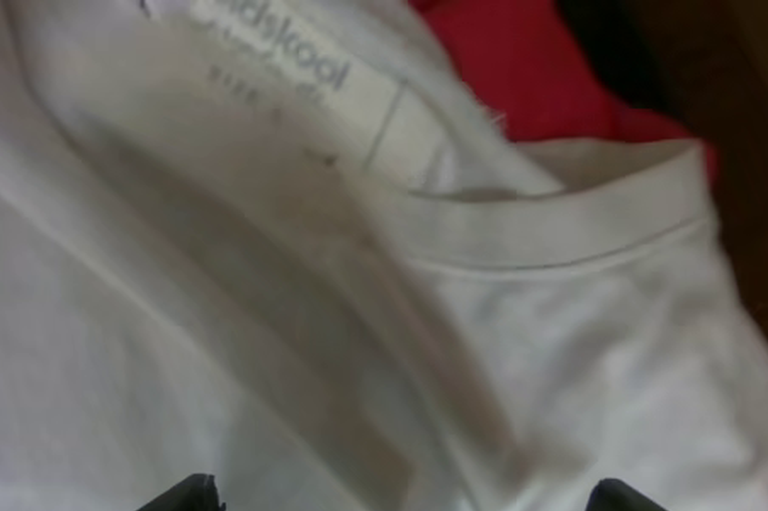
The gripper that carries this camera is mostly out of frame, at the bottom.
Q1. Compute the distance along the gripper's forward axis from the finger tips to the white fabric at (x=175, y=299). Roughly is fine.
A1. Roughly 3 cm ahead of the tips.

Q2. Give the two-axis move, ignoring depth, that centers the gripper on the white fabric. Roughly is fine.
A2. 5 cm to the left and 2 cm up in the gripper's own frame.

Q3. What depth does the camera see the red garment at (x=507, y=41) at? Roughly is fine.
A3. Approximately 14 cm.

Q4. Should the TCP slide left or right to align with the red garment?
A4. Right, as far as I can tell.

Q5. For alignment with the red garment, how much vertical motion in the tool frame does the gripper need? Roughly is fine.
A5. Target offset 7 cm up.

